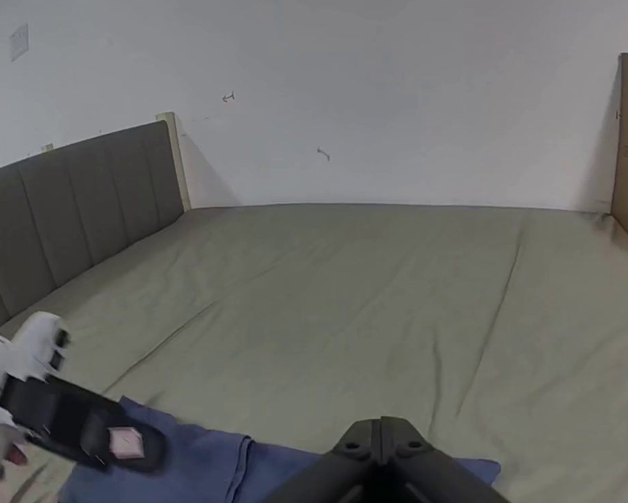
The 3D distance between the spot at column 622, row 130 and the spot at column 302, row 196 comes to 1046 mm.
The 3D distance between the spot at column 571, row 75 and the spot at column 510, row 311 comes to 782 mm.
The 3D distance between the spot at column 515, row 485 and the spot at column 225, row 369 comes to 410 mm.
